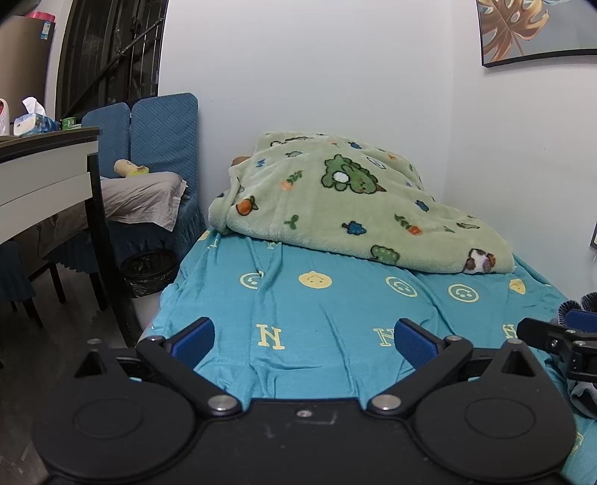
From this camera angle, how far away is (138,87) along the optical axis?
3.550ft

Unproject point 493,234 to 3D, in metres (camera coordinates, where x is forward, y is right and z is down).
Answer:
(0.691, 0.561, -0.062)

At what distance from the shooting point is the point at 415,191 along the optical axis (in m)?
0.846

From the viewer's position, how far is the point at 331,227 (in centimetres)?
68.4

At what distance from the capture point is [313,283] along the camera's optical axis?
54.9cm

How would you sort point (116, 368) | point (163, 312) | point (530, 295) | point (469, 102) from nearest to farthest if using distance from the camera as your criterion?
point (116, 368)
point (163, 312)
point (530, 295)
point (469, 102)

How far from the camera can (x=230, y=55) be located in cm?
99.7

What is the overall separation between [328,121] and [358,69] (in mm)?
305

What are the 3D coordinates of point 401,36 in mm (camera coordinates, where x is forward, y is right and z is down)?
(976, 468, -1065)

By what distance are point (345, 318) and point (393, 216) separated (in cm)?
37.3

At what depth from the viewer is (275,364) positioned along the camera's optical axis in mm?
349

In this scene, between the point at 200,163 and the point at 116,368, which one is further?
the point at 200,163

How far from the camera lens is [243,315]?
0.438 meters

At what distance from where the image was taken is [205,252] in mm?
623

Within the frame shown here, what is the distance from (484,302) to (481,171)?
754 mm

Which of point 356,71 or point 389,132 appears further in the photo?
point 389,132

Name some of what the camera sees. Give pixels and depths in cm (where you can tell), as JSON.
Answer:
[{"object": "bed sheet", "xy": [316, 309], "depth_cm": 46.9}, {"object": "white wall", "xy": [316, 66], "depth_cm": 105.0}, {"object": "desk", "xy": [45, 167]}]

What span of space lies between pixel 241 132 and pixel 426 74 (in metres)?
0.951
